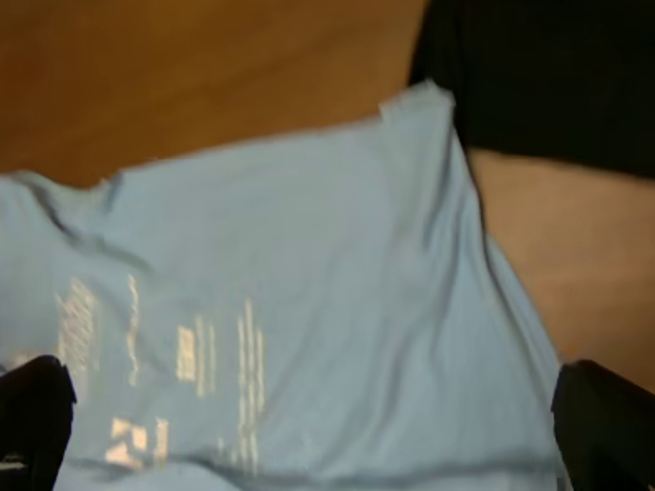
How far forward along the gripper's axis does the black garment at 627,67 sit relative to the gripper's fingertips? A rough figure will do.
26 centimeters.

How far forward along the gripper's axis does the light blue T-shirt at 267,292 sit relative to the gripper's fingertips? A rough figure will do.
29 centimeters.

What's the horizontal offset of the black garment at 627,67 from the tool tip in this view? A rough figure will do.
Right: 19 centimeters.

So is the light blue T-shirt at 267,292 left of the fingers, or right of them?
Left.

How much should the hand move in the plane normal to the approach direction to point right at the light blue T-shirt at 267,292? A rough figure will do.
Left: 4 centimeters; down: 18 centimeters.

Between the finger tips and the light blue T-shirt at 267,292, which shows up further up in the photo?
The light blue T-shirt at 267,292.

